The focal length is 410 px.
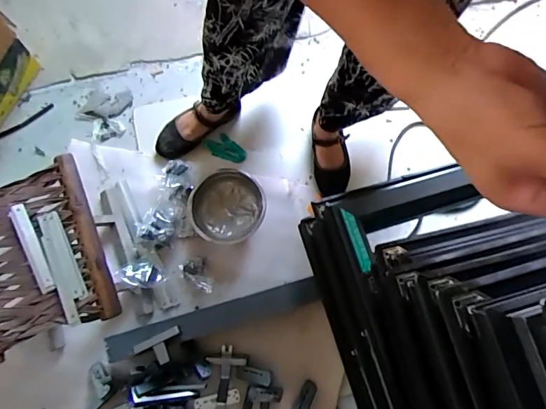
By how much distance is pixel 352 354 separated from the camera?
2.625ft

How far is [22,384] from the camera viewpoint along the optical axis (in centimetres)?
87.6

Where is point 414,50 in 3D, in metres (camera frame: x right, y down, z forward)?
(0.081, -0.088, 0.231)

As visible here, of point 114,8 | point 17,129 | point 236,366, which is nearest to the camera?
point 236,366

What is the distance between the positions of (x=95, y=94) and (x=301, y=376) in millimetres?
889

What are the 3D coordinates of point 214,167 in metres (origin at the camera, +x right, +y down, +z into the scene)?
(-0.155, -0.100, 1.080)

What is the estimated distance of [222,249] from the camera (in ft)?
3.298

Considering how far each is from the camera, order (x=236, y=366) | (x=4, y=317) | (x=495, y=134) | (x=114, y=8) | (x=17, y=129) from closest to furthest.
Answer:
1. (x=495, y=134)
2. (x=4, y=317)
3. (x=236, y=366)
4. (x=17, y=129)
5. (x=114, y=8)

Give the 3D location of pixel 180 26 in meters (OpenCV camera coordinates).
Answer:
(-0.266, -0.513, 1.165)

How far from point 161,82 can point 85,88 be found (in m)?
0.199

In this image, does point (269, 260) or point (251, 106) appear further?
point (251, 106)

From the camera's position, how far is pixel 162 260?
98.9cm

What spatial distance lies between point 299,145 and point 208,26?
0.471 metres

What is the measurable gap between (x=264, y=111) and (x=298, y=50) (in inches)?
8.44

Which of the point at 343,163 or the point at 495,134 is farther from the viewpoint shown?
the point at 343,163

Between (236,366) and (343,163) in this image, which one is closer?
(236,366)

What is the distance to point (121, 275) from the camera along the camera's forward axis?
92.7cm

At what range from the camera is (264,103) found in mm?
1132

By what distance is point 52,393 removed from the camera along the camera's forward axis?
895 mm

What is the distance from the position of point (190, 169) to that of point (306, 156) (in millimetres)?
312

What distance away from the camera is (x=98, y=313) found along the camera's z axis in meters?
0.706

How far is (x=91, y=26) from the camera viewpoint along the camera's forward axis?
1.111 metres

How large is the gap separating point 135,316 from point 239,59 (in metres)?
0.637
